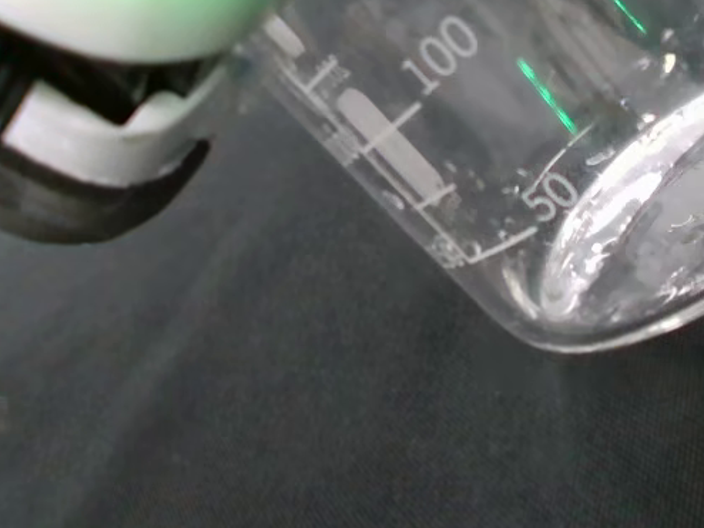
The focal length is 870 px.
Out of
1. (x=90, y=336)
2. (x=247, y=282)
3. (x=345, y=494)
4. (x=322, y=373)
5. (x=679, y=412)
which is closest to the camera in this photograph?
(x=679, y=412)

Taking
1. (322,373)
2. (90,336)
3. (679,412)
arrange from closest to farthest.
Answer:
(679,412) → (322,373) → (90,336)

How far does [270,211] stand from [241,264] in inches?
0.82

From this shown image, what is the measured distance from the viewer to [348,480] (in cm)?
14.5

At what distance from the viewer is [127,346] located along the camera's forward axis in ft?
0.771

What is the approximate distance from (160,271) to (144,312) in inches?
0.73

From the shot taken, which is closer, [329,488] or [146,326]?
[329,488]

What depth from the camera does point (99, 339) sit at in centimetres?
24.9

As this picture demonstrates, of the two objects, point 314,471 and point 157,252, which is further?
point 157,252

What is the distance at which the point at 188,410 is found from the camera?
0.192m

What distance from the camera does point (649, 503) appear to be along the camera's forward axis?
0.109m

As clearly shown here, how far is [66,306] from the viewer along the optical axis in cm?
28.3

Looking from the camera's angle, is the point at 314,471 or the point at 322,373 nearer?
the point at 314,471

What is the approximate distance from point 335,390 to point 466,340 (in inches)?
1.12

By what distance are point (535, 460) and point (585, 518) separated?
1.4 cm

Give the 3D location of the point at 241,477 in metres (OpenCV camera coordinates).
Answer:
(-0.021, 0.040, 0.164)

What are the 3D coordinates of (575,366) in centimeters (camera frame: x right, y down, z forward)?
(3.4, 1.6, 13.3)

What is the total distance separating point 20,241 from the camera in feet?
1.206

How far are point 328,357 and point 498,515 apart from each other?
0.201ft

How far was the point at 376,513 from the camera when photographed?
0.136m

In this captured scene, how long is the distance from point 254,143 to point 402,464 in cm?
17.0

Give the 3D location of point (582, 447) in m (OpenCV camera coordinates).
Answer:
(0.032, 0.026, 0.122)

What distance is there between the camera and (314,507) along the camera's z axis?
0.146 meters
